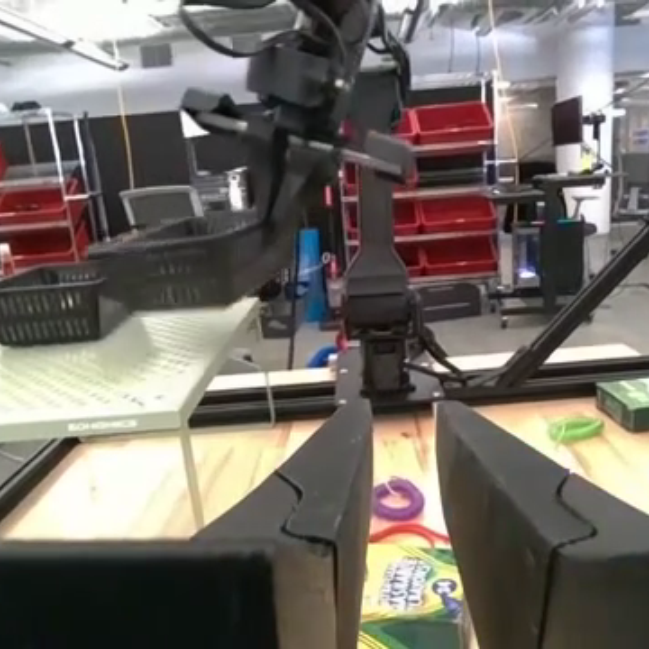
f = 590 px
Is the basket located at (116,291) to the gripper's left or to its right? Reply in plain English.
Horizontally, the basket located at (116,291) is offset from the gripper to the left.
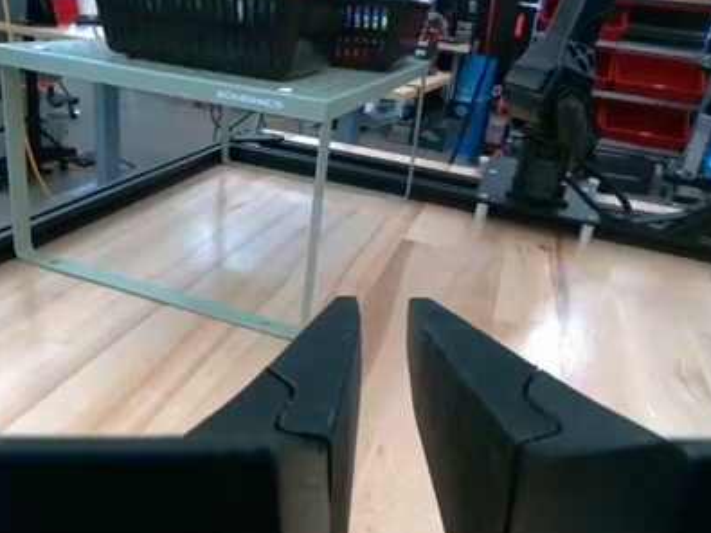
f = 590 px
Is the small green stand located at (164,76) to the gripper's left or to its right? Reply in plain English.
Horizontally, the small green stand located at (164,76) is offset from the gripper to the left.
